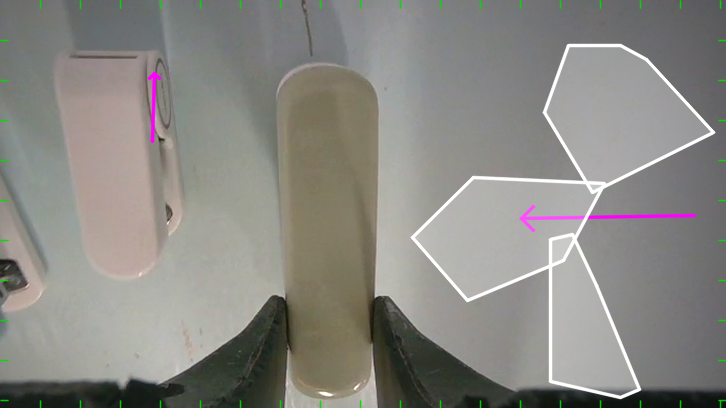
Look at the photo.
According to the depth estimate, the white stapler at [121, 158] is 12.7 cm from the camera.
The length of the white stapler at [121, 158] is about 6.6 cm.
